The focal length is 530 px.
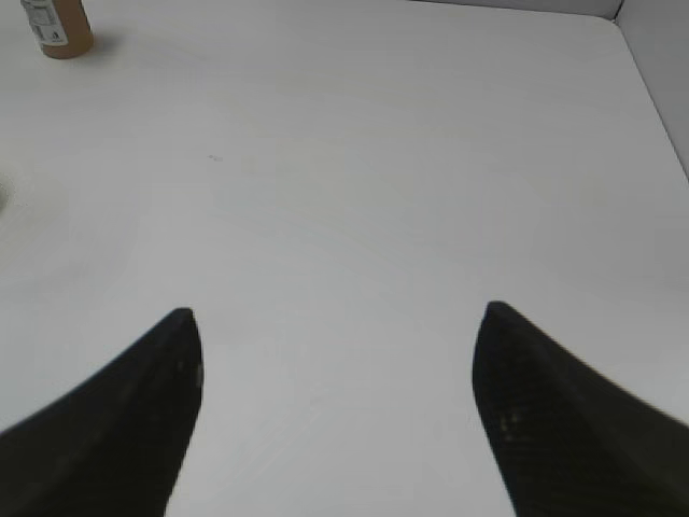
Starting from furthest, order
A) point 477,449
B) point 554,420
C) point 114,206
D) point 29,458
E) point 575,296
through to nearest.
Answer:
point 114,206
point 575,296
point 477,449
point 554,420
point 29,458

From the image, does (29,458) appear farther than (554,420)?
No

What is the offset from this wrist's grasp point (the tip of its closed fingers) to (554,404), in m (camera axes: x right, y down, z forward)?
(0.035, 0.001, -0.035)

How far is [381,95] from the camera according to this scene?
50.7 cm

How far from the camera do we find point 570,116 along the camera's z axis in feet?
1.64

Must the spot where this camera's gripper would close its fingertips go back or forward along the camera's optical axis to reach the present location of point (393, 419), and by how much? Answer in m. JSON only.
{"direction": "forward", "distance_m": 0.197}

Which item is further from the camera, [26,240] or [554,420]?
[26,240]

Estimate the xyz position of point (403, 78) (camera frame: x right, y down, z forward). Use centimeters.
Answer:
(5.6, -16.0, 52.5)

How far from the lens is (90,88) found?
49.5 cm

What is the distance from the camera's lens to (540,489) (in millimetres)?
92

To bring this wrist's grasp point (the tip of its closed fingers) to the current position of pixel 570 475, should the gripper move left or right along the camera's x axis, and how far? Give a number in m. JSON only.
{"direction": "right", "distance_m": 0.035}

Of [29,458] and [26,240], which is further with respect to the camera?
[26,240]

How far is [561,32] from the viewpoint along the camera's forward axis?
587 mm

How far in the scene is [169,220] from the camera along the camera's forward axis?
0.40m

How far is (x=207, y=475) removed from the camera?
29.5cm

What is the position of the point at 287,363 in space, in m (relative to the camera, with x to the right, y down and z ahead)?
(-0.038, 0.079, 0.337)

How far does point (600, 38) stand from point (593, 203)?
255 mm

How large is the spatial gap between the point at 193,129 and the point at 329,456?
0.988 feet

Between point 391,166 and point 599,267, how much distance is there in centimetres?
17.9

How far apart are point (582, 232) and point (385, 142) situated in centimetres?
17.8

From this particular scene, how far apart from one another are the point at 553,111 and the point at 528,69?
0.219ft

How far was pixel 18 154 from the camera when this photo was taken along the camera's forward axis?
44.0cm

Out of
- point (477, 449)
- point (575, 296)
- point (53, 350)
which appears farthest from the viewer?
point (575, 296)

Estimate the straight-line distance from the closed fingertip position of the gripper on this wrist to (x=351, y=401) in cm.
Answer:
21.6

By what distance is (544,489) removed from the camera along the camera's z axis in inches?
3.55

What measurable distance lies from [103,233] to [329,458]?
23.2 cm

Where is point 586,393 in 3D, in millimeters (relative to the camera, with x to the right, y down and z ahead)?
(37, 24, 83)
